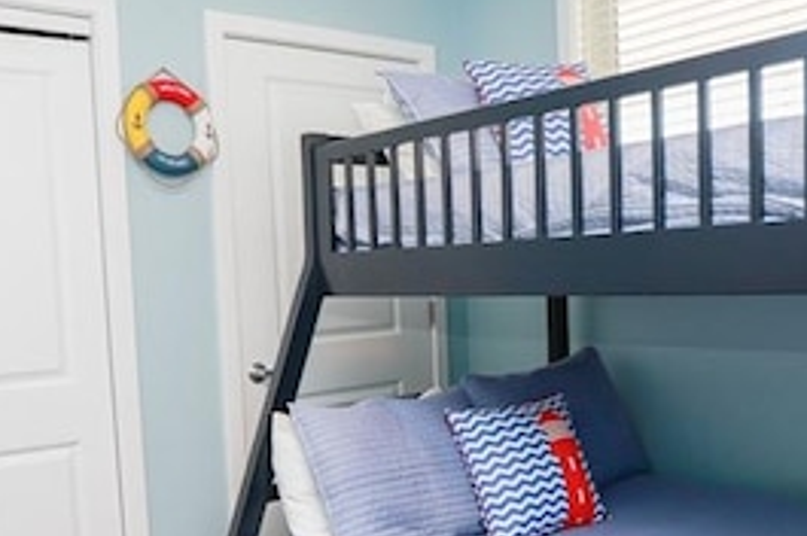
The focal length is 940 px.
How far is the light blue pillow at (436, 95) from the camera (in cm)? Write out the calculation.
Endpoints: (390, 95), (476, 92)
Physical size ≈ 24.7 cm
Size in pixels = √((476 - 390)² + (95 - 92)²) = 86 px
Depth = focal length · physical size / size in pixels = 940 · 24.7 / 86 = 270.0 cm
